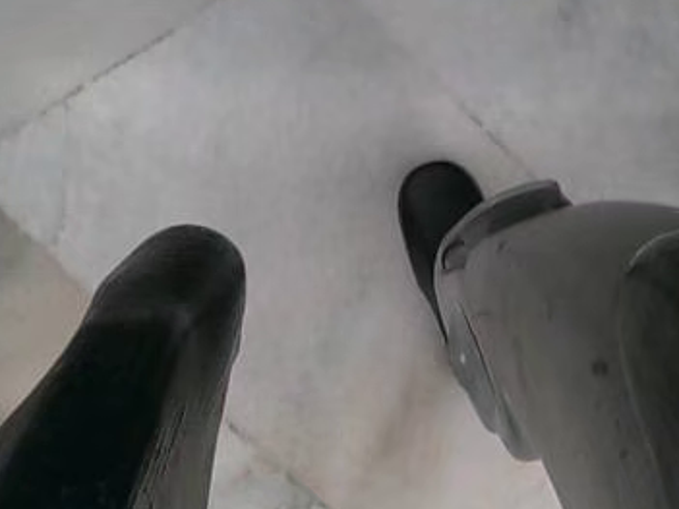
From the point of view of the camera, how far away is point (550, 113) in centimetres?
58.7

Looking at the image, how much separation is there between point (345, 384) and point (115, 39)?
0.32 metres

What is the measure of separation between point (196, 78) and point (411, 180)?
0.586 feet

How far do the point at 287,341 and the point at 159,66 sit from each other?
0.23 m

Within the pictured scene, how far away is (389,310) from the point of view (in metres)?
0.62

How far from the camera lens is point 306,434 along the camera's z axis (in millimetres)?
635

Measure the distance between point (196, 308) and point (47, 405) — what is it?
1.9 centimetres

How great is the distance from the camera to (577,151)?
59.0 centimetres

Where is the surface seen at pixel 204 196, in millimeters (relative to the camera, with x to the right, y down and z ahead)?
(-103, -45, 610)

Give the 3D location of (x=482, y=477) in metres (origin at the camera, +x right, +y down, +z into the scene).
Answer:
(0.116, 0.179, 0.632)

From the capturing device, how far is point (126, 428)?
0.06 m

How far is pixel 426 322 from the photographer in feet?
2.02

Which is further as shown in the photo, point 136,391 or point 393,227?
point 393,227

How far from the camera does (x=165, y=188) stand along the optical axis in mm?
610

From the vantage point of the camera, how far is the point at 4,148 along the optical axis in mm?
610

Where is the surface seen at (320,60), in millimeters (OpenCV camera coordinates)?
(-14, -145, 589)

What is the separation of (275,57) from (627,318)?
1.706 feet

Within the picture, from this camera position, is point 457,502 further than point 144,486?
Yes

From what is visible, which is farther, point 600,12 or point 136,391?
point 600,12

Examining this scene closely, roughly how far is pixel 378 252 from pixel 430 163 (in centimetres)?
7.9

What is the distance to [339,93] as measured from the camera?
1.944 ft
